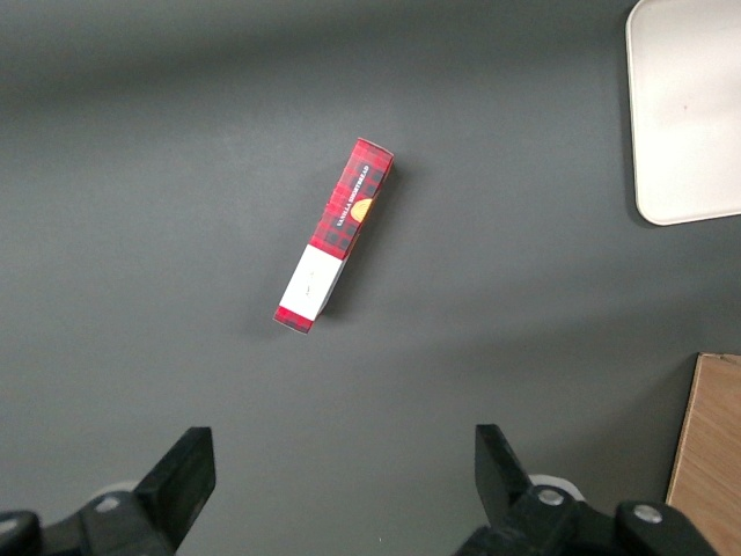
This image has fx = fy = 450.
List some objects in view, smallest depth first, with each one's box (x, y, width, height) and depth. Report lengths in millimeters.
- red plaid box: [274, 139, 120, 195], 462 mm
- white tray: [626, 0, 115, 225], 499 mm

